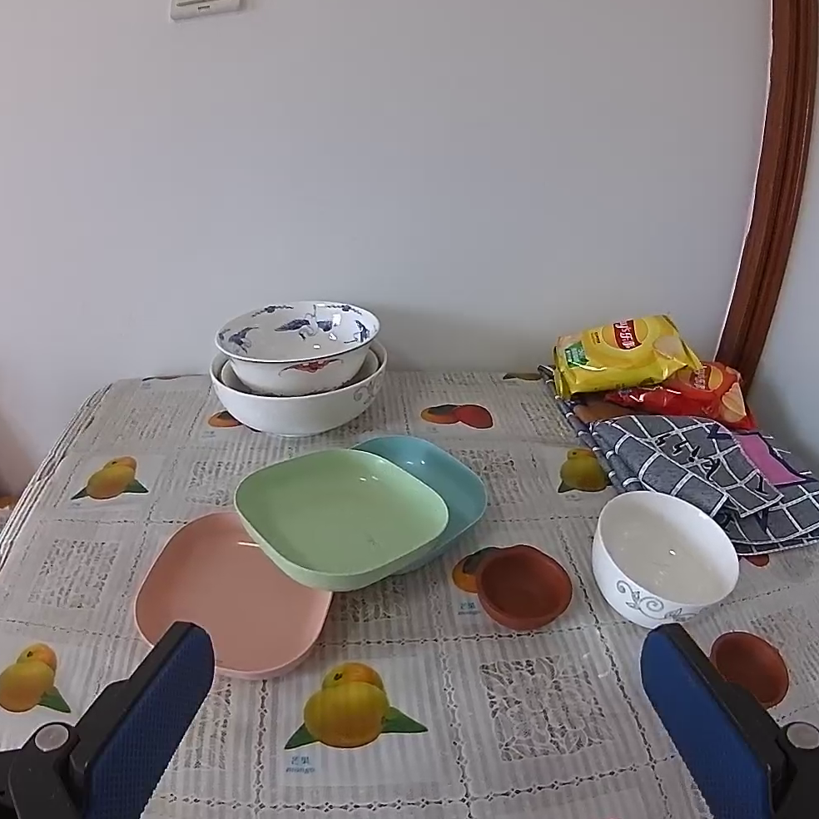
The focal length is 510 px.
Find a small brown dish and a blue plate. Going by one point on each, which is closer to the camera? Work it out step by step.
Small brown dish: pixel (522, 584), depth ~ 37.5 cm
Blue plate: pixel (420, 456), depth ~ 48.4 cm
Compare the depths: 37.5 < 48.4
Answer: small brown dish
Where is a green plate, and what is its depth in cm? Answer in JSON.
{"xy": [342, 520], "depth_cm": 40.0}
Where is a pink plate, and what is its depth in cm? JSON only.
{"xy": [212, 577], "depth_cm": 36.8}
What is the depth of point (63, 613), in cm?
32.3
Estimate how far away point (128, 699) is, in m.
0.07
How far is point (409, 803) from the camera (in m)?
0.26
